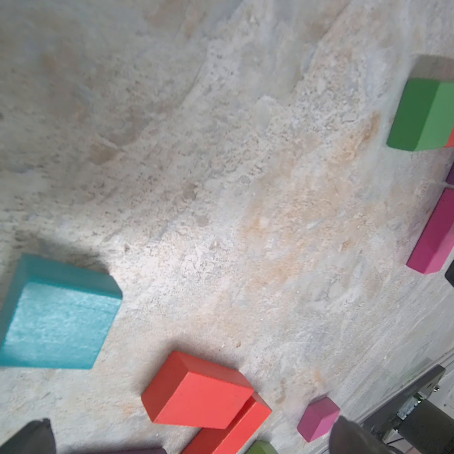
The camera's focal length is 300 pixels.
[request] I need the approach-axis distance from the fingertips to the teal square block.
[reply] About 0.010 meters, forward only.
[request] How far to the left or right of where the gripper is pointing is the teal square block?
[reply] It comes to 0.040 meters to the left.
[request] From the gripper's perspective, how far above or below its aim is the teal square block?
[reply] Jog 0.035 meters up.
